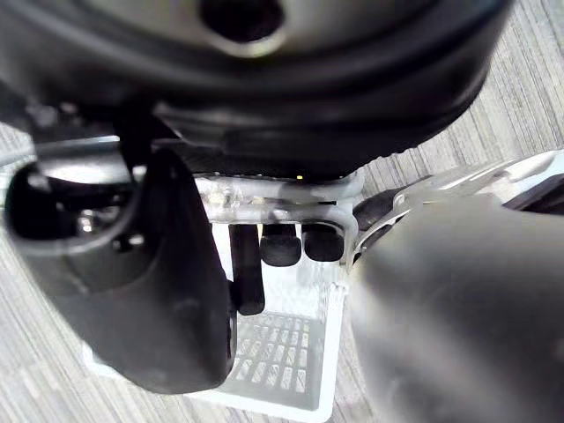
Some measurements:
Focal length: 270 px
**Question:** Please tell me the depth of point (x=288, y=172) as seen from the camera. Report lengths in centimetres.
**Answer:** 7.9 cm.

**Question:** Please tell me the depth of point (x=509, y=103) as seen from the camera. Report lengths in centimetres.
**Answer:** 52.6 cm.

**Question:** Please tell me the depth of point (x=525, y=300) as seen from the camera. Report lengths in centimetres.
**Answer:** 7.3 cm.

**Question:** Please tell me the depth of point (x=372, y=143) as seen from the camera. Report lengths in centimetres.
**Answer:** 6.3 cm.

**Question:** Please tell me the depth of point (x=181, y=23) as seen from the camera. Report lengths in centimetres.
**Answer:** 3.8 cm.

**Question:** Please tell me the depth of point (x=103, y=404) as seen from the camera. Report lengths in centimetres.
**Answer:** 79.5 cm.

